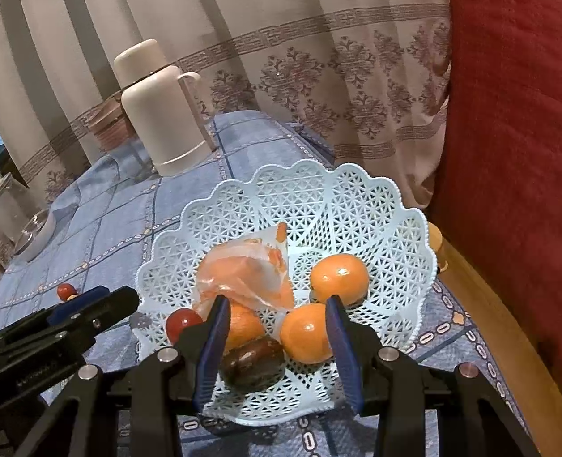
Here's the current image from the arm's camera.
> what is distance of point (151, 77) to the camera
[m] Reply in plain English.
Point (151, 77) sits 0.359 meters from the camera.
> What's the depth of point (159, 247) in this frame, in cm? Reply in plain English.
The camera is separated from point (159, 247) by 22.1 centimeters.
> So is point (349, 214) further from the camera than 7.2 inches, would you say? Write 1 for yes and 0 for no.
1
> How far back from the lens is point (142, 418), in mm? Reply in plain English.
From the viewpoint of this photo, point (142, 418) is 48 millimeters away.
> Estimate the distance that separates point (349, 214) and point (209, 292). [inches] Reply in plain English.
The distance separating point (349, 214) and point (209, 292) is roughly 5.2 inches.
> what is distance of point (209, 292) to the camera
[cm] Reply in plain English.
In camera coordinates, point (209, 292) has a depth of 18.0 centimeters.
